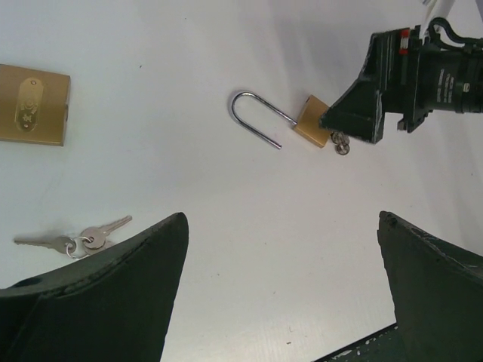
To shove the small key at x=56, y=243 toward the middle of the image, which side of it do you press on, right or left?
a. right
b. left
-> b. left
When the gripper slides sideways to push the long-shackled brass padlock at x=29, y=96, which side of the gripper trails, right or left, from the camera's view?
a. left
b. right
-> b. right
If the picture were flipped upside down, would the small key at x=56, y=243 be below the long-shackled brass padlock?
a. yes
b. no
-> b. no
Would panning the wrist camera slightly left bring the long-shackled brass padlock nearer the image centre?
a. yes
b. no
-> a. yes
